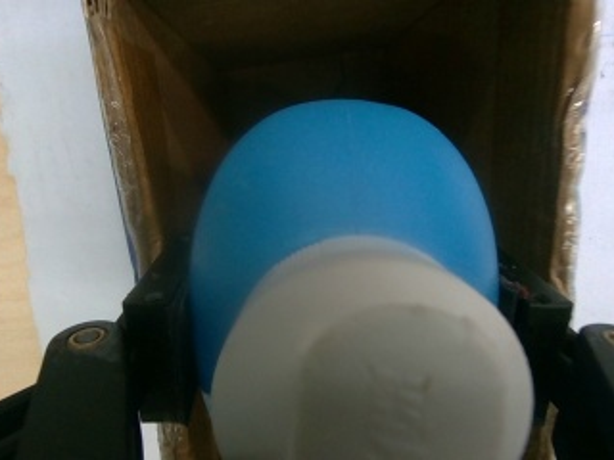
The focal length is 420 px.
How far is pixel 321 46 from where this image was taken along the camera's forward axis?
206 mm

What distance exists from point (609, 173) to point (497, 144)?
19.6cm

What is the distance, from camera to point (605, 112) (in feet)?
0.829

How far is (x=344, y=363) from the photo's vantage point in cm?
5.3

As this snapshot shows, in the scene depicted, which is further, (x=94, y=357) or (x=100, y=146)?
(x=100, y=146)

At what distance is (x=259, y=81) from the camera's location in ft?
0.794

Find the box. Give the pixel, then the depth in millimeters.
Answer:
(158, 144), 102 millimeters

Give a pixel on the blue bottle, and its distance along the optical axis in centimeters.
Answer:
(340,202), 7.0 centimeters

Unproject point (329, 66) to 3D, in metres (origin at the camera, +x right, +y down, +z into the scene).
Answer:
(0.012, -0.095, 0.241)

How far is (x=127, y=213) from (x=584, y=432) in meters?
0.093

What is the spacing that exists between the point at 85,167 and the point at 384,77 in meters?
0.187

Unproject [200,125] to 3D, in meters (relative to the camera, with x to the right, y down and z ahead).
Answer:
(-0.041, -0.040, 0.157)

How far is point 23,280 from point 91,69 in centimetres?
15.3

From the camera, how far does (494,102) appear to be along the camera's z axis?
11.6 cm

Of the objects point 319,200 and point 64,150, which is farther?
point 64,150

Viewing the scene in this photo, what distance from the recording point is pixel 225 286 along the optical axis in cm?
7.2

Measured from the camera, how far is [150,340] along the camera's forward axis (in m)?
0.070

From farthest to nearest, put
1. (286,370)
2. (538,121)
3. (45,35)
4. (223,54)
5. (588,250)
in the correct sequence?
1. (588,250)
2. (45,35)
3. (223,54)
4. (538,121)
5. (286,370)

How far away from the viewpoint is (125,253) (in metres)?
0.269
